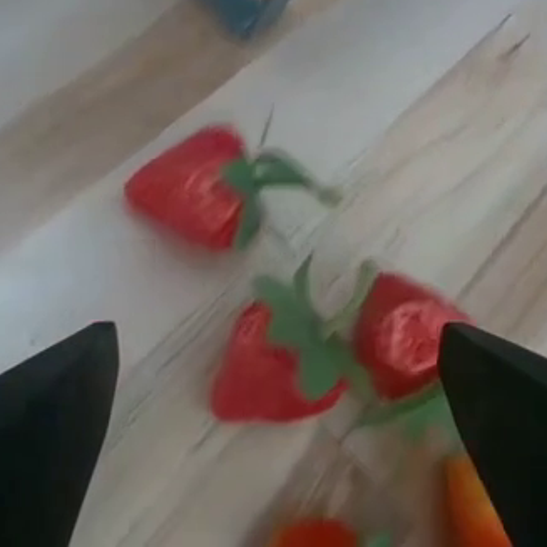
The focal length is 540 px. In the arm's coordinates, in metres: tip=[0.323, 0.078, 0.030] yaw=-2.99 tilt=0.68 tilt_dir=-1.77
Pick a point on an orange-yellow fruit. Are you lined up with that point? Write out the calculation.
Orange-yellow fruit: pixel (475, 521)
Going straight down, the gripper lands at: (257, 355)
Error right in the image ≈ 0.064 m
Error up in the image ≈ -0.042 m
Image right, in the arm's axes = (cos(yaw), sin(yaw)) = (cos(-2.99), sin(-2.99)) = (-0.989, -0.151)
Image up, in the arm's axes = (-sin(yaw), cos(yaw)) = (0.151, -0.989)
Move = error right * image right + error up * image up = 0.064 * (-0.989, -0.151) + (-0.042) * (0.151, -0.989) = (-0.070, 0.032) m
Goal = tip + move = (0.323, 0.078) + (-0.070, 0.032) = (0.253, 0.110) m
Length of the move = sqrt((-0.070)^2 + 0.032^2) = 0.077 m
Lined up (within 0.02 m)? 0.077 >= 0.02, so no
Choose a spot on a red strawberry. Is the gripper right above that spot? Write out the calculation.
Red strawberry: pixel (405, 313)
Going straight down, the gripper lands at: (257, 355)
Error right in the image ≈ 0.038 m
Error up in the image ≈ 0.010 m
Image right, in the arm's axes = (cos(yaw), sin(yaw)) = (cos(-2.99), sin(-2.99)) = (-0.989, -0.151)
Image up, in the arm's axes = (-sin(yaw), cos(yaw)) = (0.151, -0.989)
Move = error right * image right + error up * image up = 0.038 * (-0.989, -0.151) + 0.010 * (0.151, -0.989) = (-0.036, -0.016) m
Goal = tip + move = (0.323, 0.078) + (-0.036, -0.016) = (0.287, 0.062) m
Length of the move = sqrt((-0.036)^2 + (-0.016)^2) = 0.039 m
Lined up (within 0.02 m)? 0.039 >= 0.02, so no
